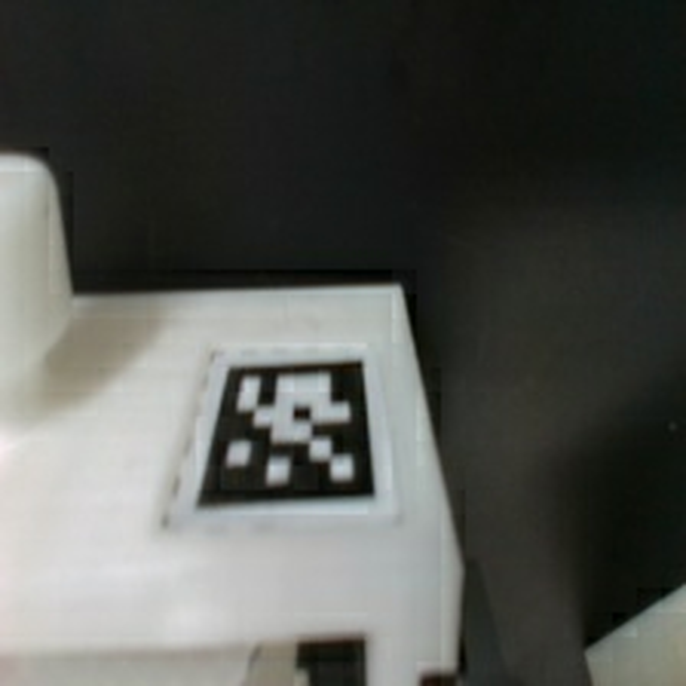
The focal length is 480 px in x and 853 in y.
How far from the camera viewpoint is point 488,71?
0.080 m

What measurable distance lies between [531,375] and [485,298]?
0.044 feet

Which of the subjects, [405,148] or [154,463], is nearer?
[154,463]

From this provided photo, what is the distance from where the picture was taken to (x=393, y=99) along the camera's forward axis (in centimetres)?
8.1

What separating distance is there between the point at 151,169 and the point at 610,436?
0.091 m

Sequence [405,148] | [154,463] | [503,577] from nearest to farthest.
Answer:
[154,463]
[405,148]
[503,577]

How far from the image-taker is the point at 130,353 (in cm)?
7.7

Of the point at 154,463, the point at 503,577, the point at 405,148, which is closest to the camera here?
the point at 154,463

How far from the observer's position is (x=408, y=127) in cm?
8.2

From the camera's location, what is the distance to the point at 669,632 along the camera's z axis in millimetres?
104

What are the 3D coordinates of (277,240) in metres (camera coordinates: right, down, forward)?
(-0.013, -0.010, 0.087)

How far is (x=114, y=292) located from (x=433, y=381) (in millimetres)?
61

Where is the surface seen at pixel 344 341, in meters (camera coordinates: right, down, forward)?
(-0.001, 0.000, 0.079)

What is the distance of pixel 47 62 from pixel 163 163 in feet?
0.066

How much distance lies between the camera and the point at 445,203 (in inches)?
3.35

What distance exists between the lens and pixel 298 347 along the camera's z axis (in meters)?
0.078

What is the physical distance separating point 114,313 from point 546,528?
8.8cm

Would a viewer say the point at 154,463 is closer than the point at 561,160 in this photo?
Yes

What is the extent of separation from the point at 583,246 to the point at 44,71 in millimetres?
94

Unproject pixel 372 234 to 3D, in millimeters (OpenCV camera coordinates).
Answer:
(4, -10, 87)

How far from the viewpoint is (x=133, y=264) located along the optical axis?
0.291 feet

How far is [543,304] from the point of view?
9.0 cm
